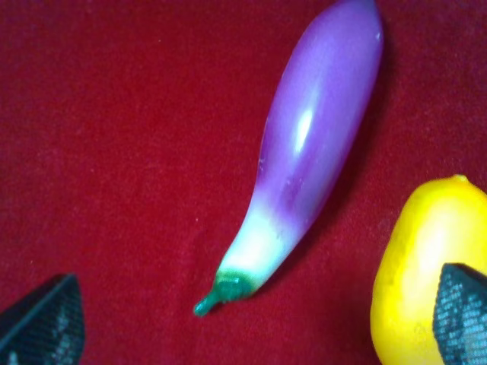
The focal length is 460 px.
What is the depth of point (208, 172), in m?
0.291
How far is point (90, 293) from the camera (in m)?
0.296
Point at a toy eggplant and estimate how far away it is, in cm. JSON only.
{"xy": [323, 91], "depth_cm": 24.2}
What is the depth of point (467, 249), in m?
0.240
